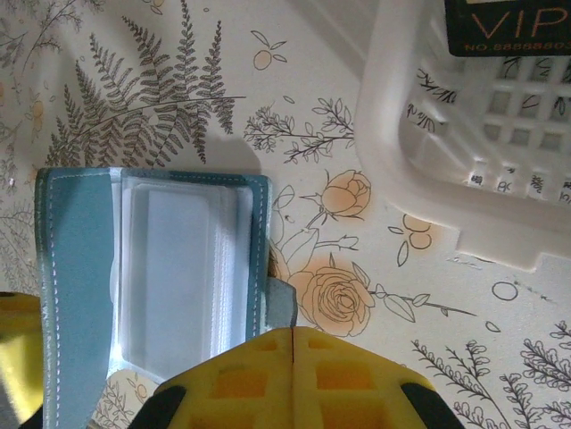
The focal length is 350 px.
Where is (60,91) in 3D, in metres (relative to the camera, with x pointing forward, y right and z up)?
(0.216, -0.143, 0.077)

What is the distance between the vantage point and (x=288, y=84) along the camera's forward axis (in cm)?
13.5

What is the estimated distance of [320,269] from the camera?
0.433ft

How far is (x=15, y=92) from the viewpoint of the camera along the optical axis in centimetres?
24.4

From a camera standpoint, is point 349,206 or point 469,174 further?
point 349,206

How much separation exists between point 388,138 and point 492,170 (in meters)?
0.045

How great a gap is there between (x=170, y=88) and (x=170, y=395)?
145mm

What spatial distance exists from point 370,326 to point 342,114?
7.6 centimetres

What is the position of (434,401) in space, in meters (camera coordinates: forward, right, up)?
(0.059, 0.025, -0.032)

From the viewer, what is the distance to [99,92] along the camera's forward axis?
0.642 feet

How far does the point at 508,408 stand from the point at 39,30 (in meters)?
0.313

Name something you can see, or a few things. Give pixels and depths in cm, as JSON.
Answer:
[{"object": "dark card marked VIP", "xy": [508, 27], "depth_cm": 8.6}, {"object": "white rack", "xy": [464, 144], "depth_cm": 10.5}]

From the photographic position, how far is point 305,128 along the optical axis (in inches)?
5.21

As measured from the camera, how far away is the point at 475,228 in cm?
6.9

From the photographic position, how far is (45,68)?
223mm

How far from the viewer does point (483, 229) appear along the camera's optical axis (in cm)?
6.9

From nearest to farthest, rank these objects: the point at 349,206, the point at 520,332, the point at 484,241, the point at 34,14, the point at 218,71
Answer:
the point at 484,241 < the point at 520,332 < the point at 349,206 < the point at 218,71 < the point at 34,14

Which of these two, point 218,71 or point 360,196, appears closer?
point 360,196
